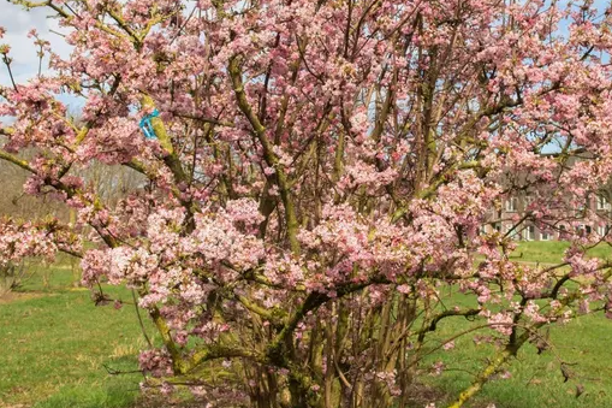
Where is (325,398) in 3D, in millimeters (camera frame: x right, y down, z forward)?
(143, 1334, 5795)

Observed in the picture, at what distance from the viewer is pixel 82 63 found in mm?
5091

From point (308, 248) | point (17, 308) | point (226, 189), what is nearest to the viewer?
point (308, 248)

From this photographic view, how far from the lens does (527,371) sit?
39.5 feet

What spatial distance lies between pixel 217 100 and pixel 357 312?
1.82 metres

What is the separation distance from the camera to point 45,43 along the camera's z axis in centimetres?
570

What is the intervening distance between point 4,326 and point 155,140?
48.3ft

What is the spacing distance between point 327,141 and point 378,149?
48 centimetres

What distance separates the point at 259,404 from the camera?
6085 mm

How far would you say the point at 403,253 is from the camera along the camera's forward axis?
14.3 feet

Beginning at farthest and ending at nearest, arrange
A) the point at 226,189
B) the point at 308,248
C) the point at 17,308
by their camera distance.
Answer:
the point at 17,308
the point at 226,189
the point at 308,248

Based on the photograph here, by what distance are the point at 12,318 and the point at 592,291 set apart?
17.5 metres

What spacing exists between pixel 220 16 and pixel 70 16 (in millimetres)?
1565

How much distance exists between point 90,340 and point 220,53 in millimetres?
12394

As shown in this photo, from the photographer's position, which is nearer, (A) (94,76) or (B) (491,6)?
(A) (94,76)

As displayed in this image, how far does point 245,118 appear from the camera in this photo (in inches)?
216

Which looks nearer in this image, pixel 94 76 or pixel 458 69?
pixel 94 76

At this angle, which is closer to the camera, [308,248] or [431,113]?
[308,248]

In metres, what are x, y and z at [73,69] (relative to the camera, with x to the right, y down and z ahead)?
(-1.42, -0.83, 5.15)

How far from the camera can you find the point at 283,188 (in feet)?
17.3

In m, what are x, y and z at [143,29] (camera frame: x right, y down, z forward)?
(-1.03, -1.12, 5.30)

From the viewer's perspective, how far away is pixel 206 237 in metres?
4.38

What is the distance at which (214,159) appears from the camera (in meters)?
6.10
